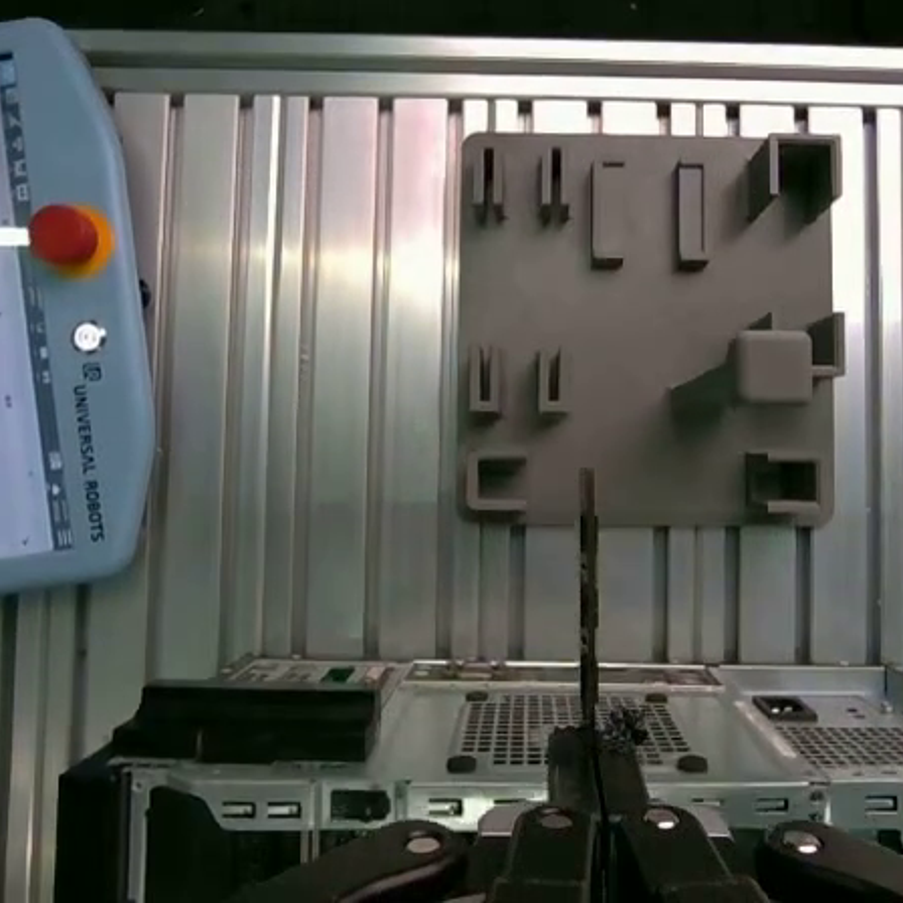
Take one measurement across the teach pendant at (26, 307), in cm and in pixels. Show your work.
Physical size ≈ 29.2 cm
Opposite edges: (26, 21), (26, 589)
Size in pixels = 589 - 21 = 568 px
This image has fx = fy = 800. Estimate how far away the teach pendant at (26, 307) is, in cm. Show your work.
Distance = focal length × physical size / size in pixels = 800 × 29.2 / 568 = 41.1 cm
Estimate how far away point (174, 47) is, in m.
0.450
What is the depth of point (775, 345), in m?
0.302
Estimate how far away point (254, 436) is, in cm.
44.1
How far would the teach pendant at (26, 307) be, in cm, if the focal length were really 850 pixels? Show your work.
Distance = focal length × physical size / size in pixels = 850 × 29.2 / 568 = 43.7 cm
